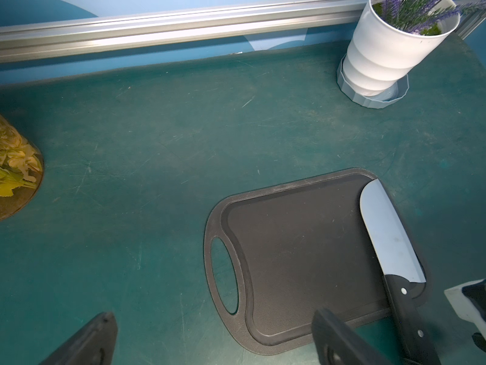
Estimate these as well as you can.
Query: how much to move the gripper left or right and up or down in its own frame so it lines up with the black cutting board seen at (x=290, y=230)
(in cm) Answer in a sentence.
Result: You'd move 11.1 cm to the right and 9.3 cm down.
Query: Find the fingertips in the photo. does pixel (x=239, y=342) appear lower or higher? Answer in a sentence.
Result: In the photo, pixel (x=239, y=342) appears lower than the fingertips.
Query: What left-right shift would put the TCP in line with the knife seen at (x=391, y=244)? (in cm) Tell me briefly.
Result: Close to 25.7 cm to the right.
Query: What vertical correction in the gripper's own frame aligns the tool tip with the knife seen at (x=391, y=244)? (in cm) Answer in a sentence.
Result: The up/down offset of the knife seen at (x=391, y=244) from the tool axis, in gripper coordinates, is 10.7 cm down.
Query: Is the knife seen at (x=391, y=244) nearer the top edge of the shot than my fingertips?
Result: Yep.
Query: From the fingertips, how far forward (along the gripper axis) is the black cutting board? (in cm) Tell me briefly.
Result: 18.3 cm more.
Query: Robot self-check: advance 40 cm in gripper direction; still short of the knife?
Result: nope
